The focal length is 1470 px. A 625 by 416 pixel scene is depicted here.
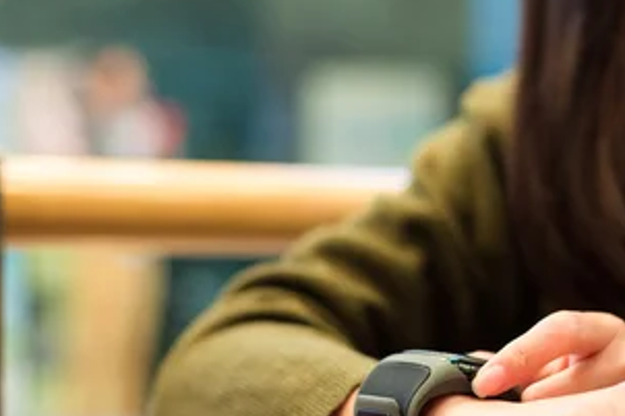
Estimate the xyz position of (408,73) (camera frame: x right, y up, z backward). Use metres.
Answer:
(0.29, 0.41, -4.47)

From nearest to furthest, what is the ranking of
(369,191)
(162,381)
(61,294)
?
(162,381)
(369,191)
(61,294)

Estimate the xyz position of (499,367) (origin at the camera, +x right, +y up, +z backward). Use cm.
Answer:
(9, -8, -74)

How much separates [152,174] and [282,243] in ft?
0.47

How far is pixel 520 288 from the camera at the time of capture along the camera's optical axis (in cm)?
115

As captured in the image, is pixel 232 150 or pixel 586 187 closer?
pixel 586 187

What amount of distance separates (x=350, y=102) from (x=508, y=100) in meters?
3.24

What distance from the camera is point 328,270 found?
3.47 feet

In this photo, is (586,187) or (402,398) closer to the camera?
(402,398)

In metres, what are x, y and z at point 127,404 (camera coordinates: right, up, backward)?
(-0.33, -0.35, -2.64)

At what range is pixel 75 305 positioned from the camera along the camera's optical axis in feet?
7.91

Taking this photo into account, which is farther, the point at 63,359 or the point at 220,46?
the point at 220,46

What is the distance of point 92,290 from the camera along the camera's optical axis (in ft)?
8.15

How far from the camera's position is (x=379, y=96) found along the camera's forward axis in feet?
14.5

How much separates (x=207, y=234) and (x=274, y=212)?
7cm

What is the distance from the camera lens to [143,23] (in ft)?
13.4

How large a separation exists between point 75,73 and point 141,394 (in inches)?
56.6

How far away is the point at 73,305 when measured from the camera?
240 cm

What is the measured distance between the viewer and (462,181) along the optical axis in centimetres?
116

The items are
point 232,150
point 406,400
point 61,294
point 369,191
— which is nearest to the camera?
point 406,400

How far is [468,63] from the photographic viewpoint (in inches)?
178

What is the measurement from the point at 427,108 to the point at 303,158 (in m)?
0.43

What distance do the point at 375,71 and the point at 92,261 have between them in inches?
87.8
